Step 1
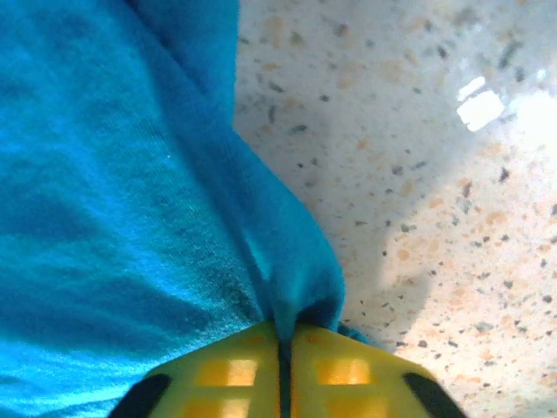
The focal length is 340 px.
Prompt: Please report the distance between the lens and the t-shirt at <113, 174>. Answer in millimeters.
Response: 71

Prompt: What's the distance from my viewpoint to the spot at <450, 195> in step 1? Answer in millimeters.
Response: 69

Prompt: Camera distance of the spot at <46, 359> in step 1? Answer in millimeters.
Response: 99

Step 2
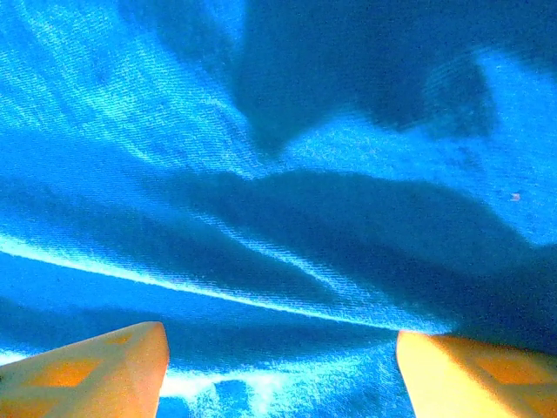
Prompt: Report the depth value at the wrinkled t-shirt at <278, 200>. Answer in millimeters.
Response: 84

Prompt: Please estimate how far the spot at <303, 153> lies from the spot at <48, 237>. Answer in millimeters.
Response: 78

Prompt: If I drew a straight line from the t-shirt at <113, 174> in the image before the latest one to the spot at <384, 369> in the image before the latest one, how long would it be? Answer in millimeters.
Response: 67

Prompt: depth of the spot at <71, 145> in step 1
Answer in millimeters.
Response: 69

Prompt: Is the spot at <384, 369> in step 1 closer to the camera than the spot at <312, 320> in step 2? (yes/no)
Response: yes

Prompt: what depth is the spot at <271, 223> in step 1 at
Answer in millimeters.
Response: 73

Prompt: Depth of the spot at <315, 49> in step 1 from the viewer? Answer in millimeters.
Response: 57

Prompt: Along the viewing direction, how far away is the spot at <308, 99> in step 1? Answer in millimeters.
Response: 62

